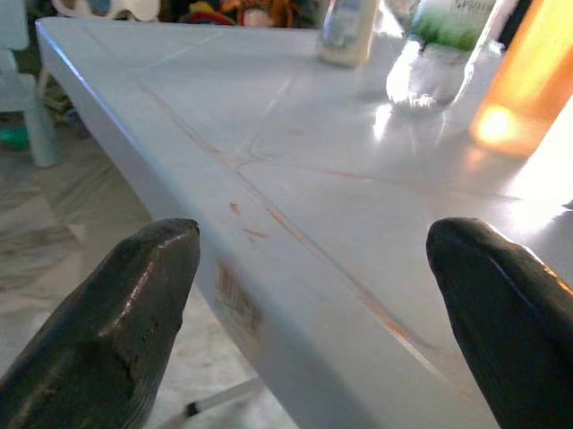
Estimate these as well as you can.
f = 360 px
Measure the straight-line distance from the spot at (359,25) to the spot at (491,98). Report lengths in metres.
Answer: 0.157 metres
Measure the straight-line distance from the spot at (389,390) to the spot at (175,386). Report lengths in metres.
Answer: 0.859 metres
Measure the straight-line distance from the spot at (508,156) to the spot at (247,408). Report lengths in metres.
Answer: 0.775 metres
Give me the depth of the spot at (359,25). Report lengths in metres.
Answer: 0.375 metres
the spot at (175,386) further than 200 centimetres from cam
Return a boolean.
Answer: false
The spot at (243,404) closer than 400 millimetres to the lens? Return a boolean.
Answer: false
